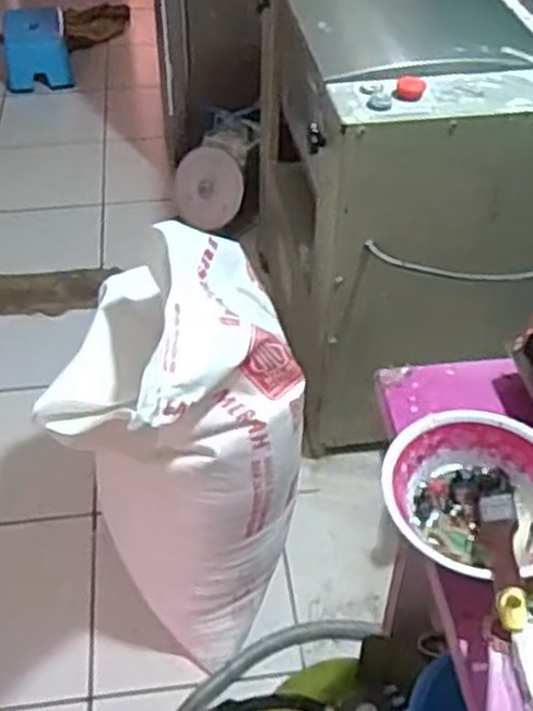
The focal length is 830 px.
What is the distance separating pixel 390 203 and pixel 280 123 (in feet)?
1.78

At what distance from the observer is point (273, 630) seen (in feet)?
4.13

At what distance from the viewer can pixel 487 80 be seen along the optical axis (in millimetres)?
1079

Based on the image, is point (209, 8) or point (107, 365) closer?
point (107, 365)

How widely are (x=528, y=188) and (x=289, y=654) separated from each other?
2.455 ft

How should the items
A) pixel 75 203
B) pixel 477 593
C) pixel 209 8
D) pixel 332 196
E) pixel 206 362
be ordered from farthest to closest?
pixel 75 203, pixel 209 8, pixel 332 196, pixel 206 362, pixel 477 593

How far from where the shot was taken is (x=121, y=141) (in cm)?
222.0

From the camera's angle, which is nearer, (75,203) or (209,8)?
(209,8)

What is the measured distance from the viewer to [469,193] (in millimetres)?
1122

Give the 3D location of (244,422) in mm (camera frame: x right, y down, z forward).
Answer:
(-28, 80, 1029)

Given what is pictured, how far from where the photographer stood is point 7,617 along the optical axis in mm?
1288

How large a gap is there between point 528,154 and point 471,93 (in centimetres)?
11.3

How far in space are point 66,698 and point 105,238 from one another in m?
1.06

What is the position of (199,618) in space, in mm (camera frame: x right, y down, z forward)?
(-95, 369, 1197)

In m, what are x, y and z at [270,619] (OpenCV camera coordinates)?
(0.006, 0.392, 1.268)

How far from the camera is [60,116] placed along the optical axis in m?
2.26

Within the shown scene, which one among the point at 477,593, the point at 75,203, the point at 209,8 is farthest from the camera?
the point at 75,203

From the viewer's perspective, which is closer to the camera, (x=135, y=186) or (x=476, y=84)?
(x=476, y=84)

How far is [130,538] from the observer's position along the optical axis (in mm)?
1333

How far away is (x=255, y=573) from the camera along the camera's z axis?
1.19m

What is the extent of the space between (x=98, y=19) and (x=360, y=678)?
7.698 feet

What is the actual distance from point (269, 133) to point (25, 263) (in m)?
0.66

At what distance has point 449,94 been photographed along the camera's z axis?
105.2 cm
